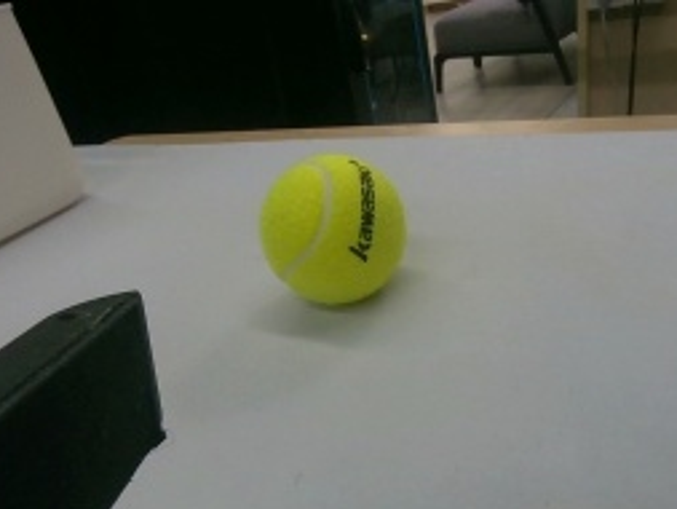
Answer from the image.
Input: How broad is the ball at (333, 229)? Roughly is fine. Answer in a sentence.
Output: The ball at (333, 229) is roughly 6 cm across.
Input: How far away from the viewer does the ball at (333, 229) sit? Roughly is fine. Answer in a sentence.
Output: Along the camera's viewing axis, the ball at (333, 229) is 24 cm out.
